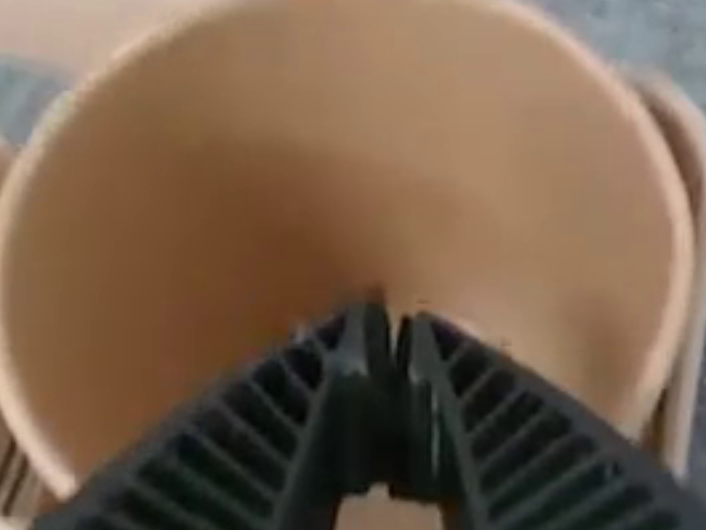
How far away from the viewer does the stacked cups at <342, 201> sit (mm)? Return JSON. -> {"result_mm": 185}
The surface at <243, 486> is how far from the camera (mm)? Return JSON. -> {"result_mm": 105}
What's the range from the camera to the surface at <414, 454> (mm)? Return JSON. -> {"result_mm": 123}
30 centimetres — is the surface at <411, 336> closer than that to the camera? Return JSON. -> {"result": true}
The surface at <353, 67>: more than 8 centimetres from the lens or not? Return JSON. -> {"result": true}
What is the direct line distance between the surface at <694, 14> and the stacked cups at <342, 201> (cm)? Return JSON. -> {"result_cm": 20.2}
